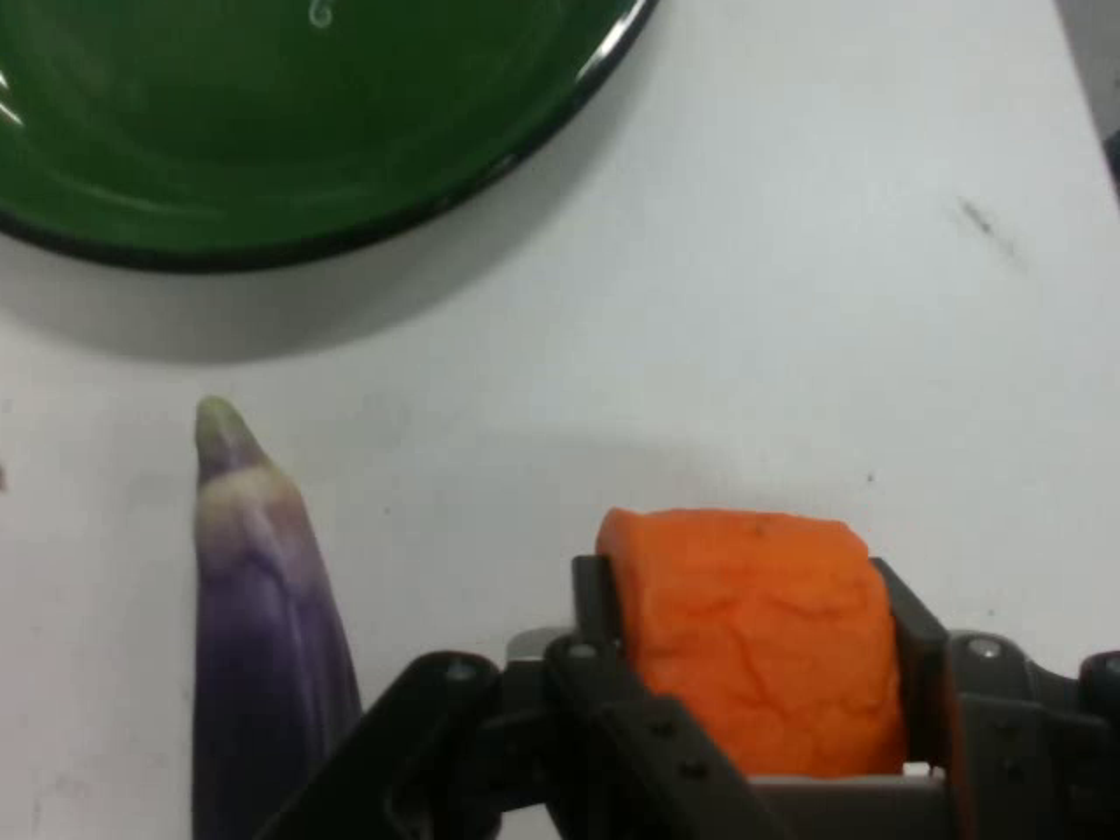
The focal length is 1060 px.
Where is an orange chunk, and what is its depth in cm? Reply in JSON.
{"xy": [756, 637], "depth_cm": 14.8}
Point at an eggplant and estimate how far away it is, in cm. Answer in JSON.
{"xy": [263, 630], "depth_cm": 23.3}
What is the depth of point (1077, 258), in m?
0.255
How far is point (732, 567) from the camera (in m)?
0.159
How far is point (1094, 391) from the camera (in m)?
0.248
